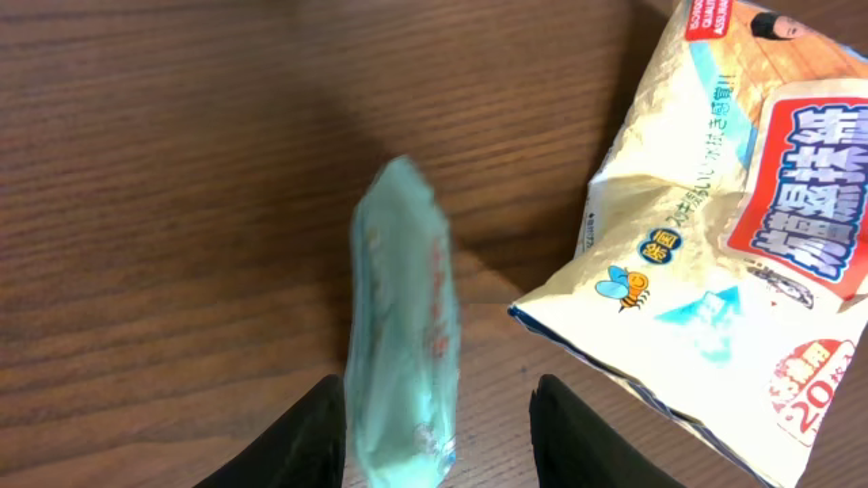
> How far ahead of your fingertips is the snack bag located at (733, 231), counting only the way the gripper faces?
0.083 m.
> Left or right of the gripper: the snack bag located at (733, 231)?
Right.
